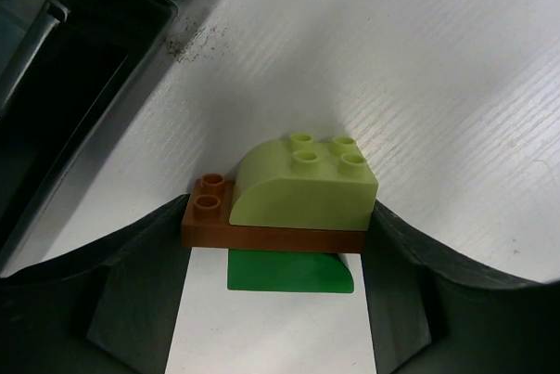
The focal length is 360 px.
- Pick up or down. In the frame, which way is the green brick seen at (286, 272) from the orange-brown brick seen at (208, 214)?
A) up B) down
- B) down
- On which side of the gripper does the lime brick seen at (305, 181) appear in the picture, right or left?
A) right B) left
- A) right
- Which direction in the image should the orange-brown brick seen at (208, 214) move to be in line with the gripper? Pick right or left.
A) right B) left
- A) right
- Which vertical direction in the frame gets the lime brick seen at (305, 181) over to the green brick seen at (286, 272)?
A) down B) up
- A) down
